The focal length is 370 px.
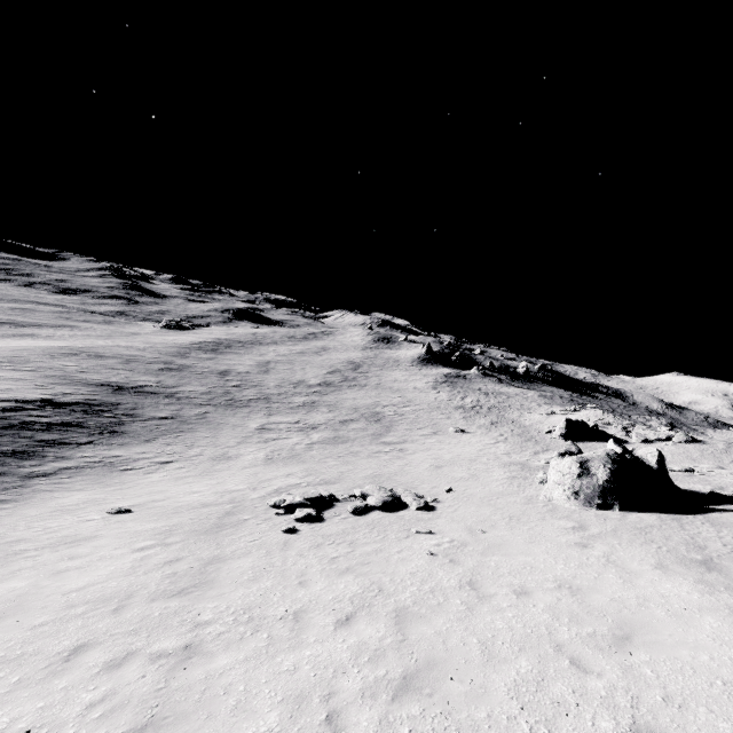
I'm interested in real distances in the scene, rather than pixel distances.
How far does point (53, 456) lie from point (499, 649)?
24615mm

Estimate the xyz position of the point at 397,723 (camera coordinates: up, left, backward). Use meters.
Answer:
(-5.08, -0.45, -5.22)

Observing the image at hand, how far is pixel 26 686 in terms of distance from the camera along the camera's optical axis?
245 inches

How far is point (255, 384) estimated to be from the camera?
5306 centimetres

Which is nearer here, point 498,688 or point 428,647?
point 498,688

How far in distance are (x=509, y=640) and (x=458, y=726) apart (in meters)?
2.24

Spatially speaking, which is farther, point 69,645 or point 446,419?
point 446,419

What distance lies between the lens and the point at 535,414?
4784 centimetres

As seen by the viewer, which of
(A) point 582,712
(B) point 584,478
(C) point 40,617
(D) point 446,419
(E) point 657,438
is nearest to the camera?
(A) point 582,712

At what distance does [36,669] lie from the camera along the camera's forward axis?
6.61 meters

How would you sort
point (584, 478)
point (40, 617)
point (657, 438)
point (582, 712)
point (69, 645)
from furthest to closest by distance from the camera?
point (657, 438), point (584, 478), point (40, 617), point (69, 645), point (582, 712)

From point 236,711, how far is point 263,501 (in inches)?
453

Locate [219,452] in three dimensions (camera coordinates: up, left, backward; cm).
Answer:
(-615, 1047, -2608)

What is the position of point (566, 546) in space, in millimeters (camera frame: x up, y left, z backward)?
(-5468, -6058, -11109)

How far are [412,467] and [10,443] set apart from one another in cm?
2344

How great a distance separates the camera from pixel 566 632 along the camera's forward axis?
708 cm

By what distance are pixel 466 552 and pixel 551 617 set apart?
3.49m

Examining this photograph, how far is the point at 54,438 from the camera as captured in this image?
23.0m

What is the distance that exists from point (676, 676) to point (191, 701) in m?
7.74

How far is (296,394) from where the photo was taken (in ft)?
167

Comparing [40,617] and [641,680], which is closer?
[641,680]

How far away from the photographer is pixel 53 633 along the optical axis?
7621mm

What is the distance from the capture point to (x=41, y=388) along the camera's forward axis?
3097 centimetres
